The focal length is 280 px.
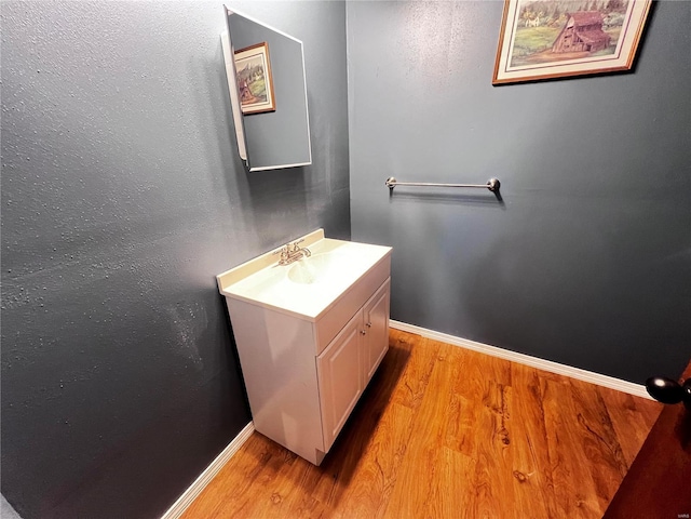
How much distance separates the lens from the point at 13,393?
618 mm

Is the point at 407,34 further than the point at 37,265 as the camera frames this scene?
Yes

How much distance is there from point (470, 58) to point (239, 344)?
1.71 metres

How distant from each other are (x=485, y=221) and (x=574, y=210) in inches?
15.5

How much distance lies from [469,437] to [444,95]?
1.70m

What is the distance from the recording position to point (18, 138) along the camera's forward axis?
580 millimetres

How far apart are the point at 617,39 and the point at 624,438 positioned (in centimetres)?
172

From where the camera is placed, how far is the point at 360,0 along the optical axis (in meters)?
1.48

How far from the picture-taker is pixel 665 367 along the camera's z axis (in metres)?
1.38

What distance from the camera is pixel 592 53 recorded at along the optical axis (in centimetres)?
115

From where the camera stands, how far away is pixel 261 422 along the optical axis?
1289mm

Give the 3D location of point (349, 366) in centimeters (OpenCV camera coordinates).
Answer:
(2, 47, 121)

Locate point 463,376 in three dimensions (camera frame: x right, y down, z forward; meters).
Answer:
(0.70, 0.70, 1.65)

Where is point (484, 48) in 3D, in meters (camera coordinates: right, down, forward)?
(0.66, -1.00, 1.31)

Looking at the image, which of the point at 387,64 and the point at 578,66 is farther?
the point at 387,64

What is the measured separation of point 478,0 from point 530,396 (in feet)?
6.50

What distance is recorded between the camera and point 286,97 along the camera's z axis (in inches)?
48.8

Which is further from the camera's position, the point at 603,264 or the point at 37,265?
the point at 603,264

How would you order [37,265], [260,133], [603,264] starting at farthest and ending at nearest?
1. [603,264]
2. [260,133]
3. [37,265]

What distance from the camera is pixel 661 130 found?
1.14m

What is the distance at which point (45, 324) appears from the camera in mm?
651

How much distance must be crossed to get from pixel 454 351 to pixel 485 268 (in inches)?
23.9

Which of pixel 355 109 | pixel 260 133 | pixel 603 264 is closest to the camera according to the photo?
pixel 260 133
